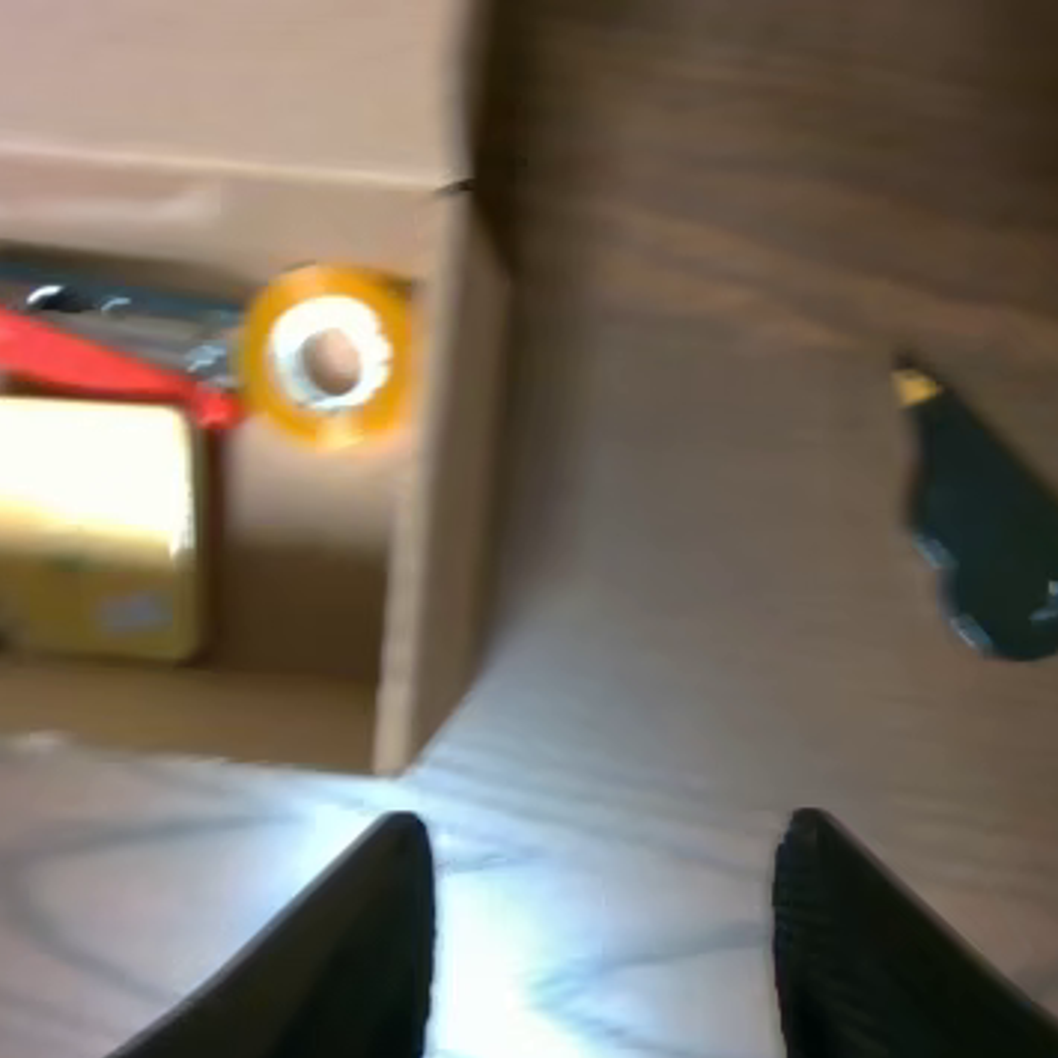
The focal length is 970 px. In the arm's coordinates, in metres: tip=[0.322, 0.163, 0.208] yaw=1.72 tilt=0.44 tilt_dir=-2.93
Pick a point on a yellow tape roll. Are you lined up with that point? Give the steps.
Yellow tape roll: pixel (326, 341)
Where the gripper would land: (617, 644)
Offset right in the image ~ -0.092 m
Offset up in the image ~ 0.096 m
Image right, in the arm's axes = (cos(yaw), sin(yaw)) = (cos(1.72), sin(1.72)) = (-0.149, 0.989)
Image up, in the arm's axes = (-sin(yaw), cos(yaw)) = (-0.989, -0.149)
Move = offset right * image right + offset up * image up = -0.092 * (-0.149, 0.989) + 0.096 * (-0.989, -0.149) = (-0.081, -0.105) m
New position = tip + move = (0.322, 0.163) + (-0.081, -0.105) = (0.241, 0.058) m
Distance to move = sqrt((-0.081)**2 + (-0.105)**2) = 0.133 m
Lined up (within 0.02 m)? 0.133 >= 0.02, so no
